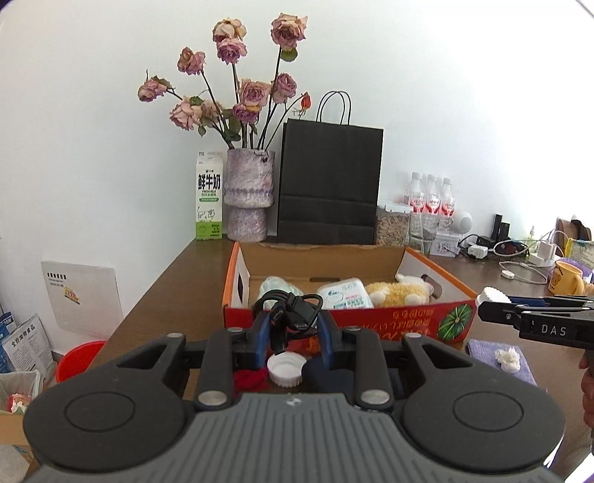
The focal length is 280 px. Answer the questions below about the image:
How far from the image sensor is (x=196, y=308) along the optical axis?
1.278ft

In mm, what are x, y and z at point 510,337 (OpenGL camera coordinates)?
(348, -143, -331)

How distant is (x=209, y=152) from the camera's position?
2.263ft

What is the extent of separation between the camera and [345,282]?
1.170 ft

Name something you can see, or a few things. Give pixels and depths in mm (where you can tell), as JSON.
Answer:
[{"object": "plush toy", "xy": [401, 292], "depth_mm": 361}, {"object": "coiled black cable", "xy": [290, 308]}, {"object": "purple cloth", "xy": [485, 351], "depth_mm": 295}, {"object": "black paper bag", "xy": [329, 186], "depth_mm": 691}, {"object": "milk carton", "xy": [209, 197], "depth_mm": 693}, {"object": "yellow mug", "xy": [566, 277]}]

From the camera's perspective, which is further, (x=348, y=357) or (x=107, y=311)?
(x=107, y=311)

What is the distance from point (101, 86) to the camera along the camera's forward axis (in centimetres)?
63.8

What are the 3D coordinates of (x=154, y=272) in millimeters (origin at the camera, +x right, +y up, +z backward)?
(-472, -81, -847)

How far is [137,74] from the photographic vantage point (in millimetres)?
645

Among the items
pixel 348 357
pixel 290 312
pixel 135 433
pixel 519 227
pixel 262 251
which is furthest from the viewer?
pixel 519 227

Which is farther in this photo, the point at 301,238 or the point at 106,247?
the point at 106,247

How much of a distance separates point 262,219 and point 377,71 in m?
0.57

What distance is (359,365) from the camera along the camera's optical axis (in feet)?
0.25

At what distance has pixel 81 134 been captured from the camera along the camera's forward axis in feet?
2.23

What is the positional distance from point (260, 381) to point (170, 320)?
18.7 centimetres

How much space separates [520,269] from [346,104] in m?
0.74

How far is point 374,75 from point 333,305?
72.6 centimetres

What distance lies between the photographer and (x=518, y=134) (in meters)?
0.76
